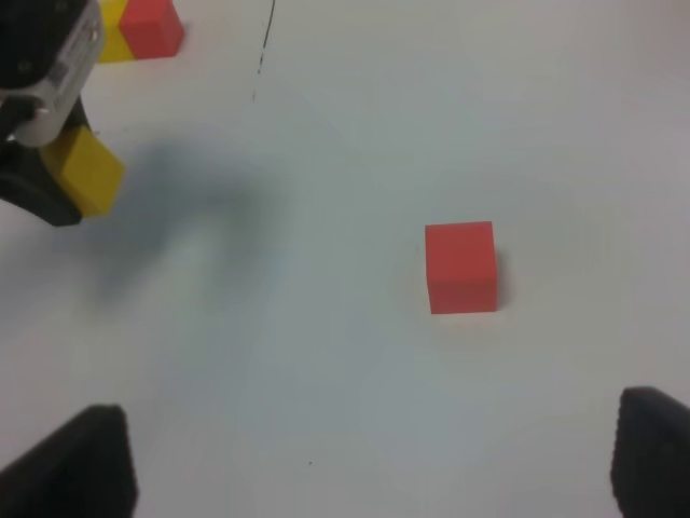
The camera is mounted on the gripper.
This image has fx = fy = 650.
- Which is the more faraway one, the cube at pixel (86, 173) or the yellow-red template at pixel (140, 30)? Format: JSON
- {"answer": "yellow-red template"}
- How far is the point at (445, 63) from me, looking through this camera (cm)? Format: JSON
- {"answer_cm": 50.6}
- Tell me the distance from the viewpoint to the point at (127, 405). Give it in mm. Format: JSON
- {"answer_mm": 352}
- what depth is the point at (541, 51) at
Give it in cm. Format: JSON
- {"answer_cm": 49.9}
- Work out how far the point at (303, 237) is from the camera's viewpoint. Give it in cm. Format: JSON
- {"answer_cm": 41.3}
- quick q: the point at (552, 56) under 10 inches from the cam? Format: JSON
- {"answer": false}
